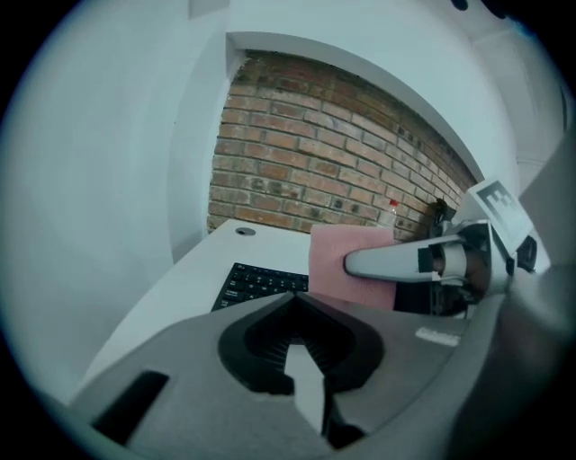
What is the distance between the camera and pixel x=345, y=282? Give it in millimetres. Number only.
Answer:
123
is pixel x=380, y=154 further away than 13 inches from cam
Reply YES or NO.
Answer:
YES
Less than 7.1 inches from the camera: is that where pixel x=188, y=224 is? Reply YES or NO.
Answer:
NO
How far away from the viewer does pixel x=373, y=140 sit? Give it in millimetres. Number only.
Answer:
448
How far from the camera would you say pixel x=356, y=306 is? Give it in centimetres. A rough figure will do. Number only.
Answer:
8
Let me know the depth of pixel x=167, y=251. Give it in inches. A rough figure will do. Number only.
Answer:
13
